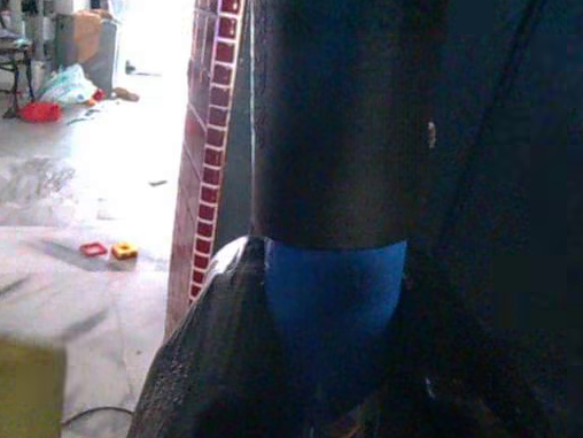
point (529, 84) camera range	13.9 inches
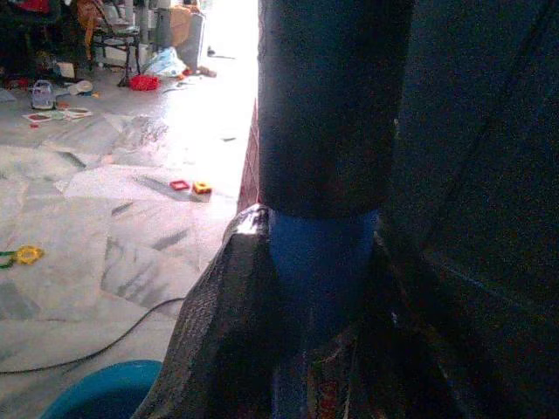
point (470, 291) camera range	16.5 inches
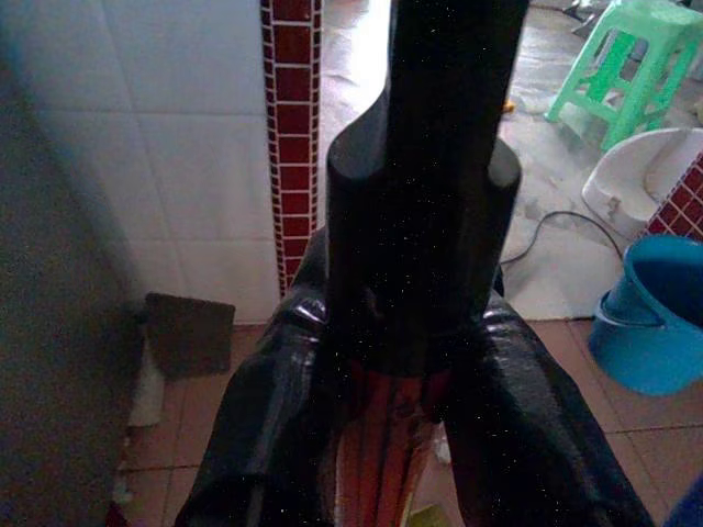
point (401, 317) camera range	2.5 inches
